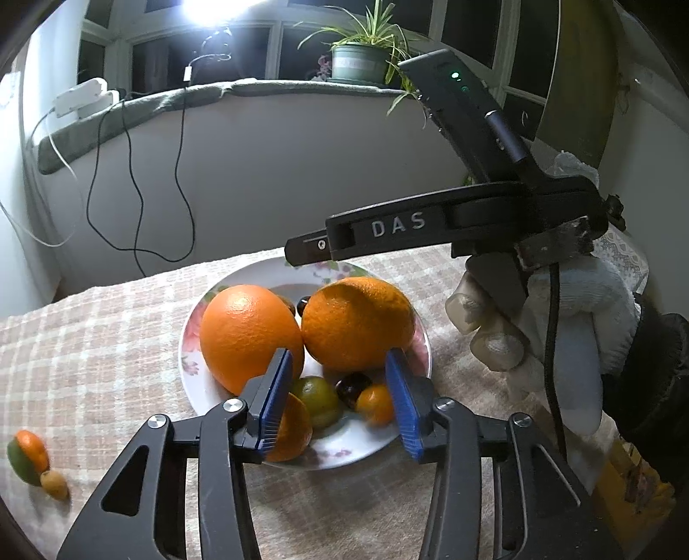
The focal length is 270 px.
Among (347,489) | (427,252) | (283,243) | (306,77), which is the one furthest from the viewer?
(306,77)

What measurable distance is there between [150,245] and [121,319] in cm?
33.9

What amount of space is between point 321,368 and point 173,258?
1.622 ft

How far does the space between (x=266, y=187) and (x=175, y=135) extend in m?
0.228

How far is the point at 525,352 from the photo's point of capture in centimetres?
11.2

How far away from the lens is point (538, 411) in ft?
0.556

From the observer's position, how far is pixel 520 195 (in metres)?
0.077

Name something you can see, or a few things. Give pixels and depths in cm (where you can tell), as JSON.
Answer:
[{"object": "green-orange fruit", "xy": [317, 399], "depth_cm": 14.3}, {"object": "dark fruit", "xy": [351, 386], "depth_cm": 15.8}, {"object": "small orange tomato", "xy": [376, 403], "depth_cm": 13.5}, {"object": "potted plant", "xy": [358, 63], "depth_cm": 44.1}, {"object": "white floral plate", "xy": [379, 435], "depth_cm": 13.3}, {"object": "tiny tan fruit", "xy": [54, 483]}]

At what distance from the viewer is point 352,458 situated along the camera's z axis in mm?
120

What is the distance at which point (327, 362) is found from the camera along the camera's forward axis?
156 mm

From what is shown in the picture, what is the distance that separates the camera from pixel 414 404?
77mm

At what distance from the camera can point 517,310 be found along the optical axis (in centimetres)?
11.1

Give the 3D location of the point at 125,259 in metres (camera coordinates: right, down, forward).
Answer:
(-0.457, -0.059, 0.427)

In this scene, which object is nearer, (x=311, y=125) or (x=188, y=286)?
(x=188, y=286)

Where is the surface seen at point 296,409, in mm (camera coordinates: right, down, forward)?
(-21, 58, 114)

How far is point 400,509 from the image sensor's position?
11.8cm

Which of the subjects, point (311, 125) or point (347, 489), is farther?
point (311, 125)

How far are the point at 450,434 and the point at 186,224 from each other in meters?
0.579
